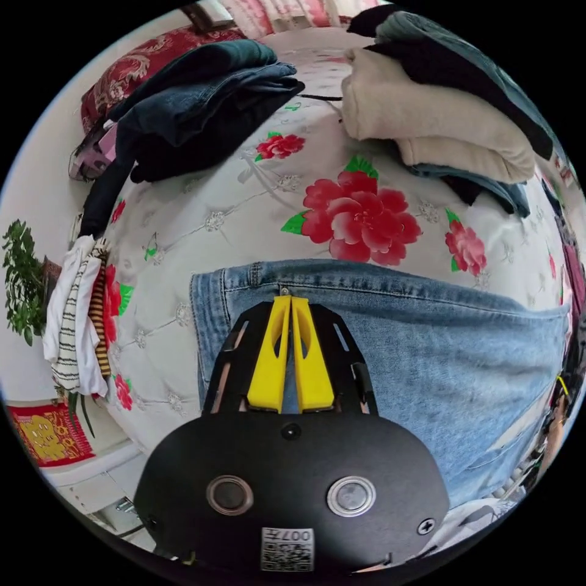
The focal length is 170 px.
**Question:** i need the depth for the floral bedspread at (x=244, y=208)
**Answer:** 20.1 centimeters

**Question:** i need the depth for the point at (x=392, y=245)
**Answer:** 16.7 centimeters

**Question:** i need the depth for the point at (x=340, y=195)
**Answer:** 18.3 centimeters

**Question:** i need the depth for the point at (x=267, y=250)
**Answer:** 18.8 centimeters

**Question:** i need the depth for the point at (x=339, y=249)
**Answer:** 17.6 centimeters

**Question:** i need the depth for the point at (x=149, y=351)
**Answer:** 20.2 centimeters

